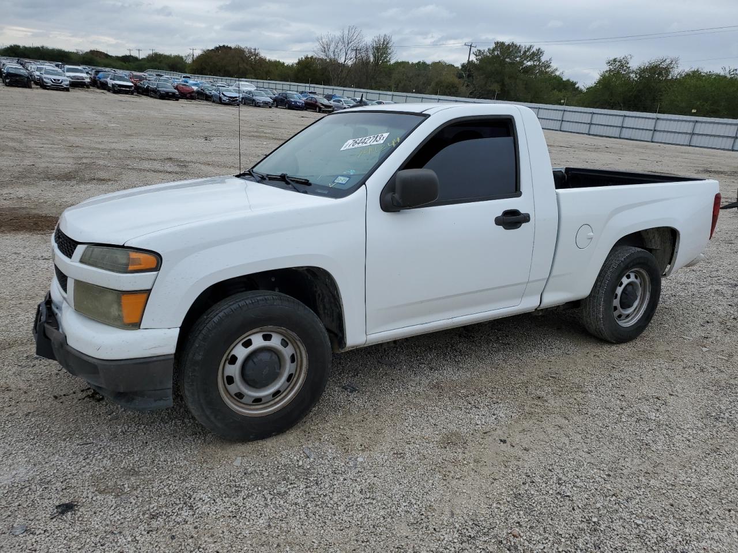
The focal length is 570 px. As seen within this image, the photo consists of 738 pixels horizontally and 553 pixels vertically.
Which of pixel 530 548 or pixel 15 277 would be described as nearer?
pixel 530 548

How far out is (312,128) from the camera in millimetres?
4367

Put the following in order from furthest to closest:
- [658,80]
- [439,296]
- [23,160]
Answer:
[658,80] → [23,160] → [439,296]

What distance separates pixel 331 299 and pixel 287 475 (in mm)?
1005

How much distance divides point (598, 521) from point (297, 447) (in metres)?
1.57

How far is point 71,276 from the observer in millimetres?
2900

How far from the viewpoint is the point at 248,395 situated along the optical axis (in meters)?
3.10

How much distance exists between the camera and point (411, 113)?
377 cm

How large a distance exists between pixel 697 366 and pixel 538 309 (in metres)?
1.40

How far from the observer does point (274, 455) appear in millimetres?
3109

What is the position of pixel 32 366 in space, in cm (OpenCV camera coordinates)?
(-230, 61, 393)

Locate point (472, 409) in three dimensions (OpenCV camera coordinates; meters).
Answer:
(0.66, 0.85, 3.66)

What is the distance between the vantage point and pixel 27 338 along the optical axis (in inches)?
171

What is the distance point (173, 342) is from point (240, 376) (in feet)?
1.38

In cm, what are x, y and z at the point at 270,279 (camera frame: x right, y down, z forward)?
(-58, 2, 336)

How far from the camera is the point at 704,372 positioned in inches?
173

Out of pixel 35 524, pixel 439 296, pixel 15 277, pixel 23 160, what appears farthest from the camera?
pixel 23 160

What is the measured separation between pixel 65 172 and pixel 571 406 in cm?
1117

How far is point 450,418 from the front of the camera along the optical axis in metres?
3.55

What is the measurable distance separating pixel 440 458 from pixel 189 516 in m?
1.32

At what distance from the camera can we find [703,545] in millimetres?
2572

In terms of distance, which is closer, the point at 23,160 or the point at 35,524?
the point at 35,524

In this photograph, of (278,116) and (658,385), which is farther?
(278,116)
